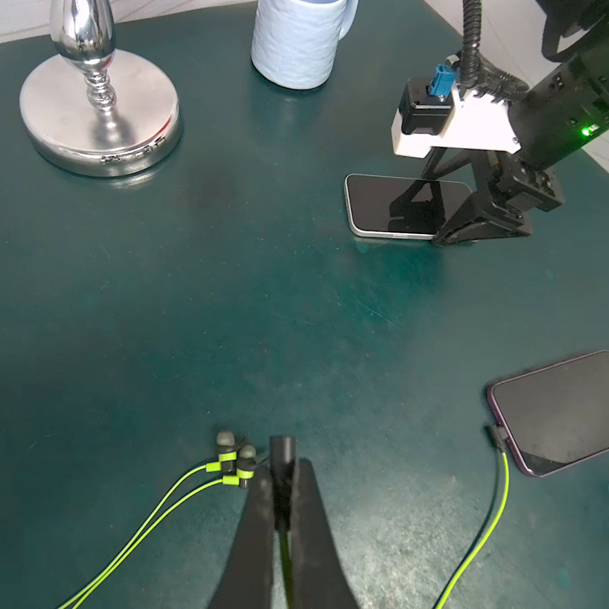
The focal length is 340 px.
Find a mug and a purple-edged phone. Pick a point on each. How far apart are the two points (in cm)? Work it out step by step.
Mug: pixel (299, 28), depth ~ 35.9 cm
Purple-edged phone: pixel (570, 409), depth ~ 29.9 cm
Gap across the image ~ 42.5 cm
Depth gap = 35.9 - 29.9 = 6.0 cm
Straight-line distance = sqrt(gap across the image**2 + depth gap**2) = sqrt(42.5**2 + 6.0**2) = 42.9 cm
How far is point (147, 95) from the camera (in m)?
0.34
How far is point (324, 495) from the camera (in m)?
0.24
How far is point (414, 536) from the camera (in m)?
0.24
